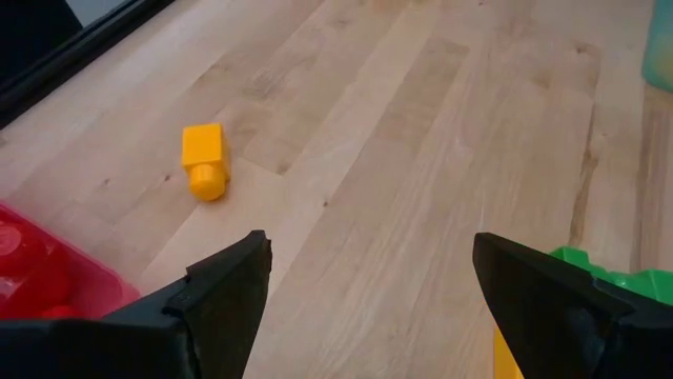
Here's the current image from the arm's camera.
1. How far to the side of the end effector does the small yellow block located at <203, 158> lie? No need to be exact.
12 cm left.
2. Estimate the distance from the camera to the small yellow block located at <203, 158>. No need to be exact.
27 cm.
